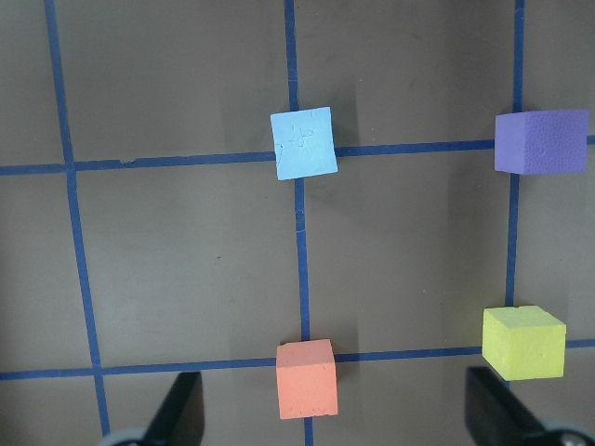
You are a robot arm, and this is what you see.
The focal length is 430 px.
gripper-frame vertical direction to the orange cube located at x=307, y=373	down
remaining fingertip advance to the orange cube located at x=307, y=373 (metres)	0.277
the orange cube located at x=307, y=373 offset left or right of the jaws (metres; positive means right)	-0.005
